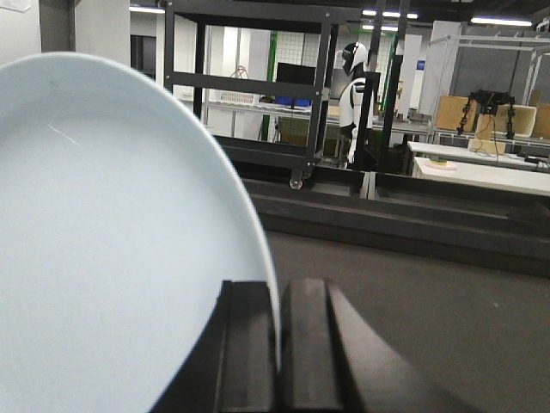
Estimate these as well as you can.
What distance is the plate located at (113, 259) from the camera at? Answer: around 0.159 m
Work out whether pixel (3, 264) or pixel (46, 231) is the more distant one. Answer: pixel (3, 264)
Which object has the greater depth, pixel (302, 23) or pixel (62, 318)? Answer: pixel (302, 23)
